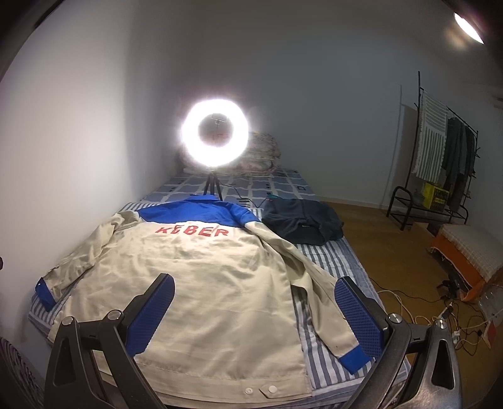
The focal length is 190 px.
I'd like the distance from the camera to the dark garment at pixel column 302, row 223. 63.8 centimeters.
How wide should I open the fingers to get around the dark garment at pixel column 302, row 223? 29.8 centimeters.
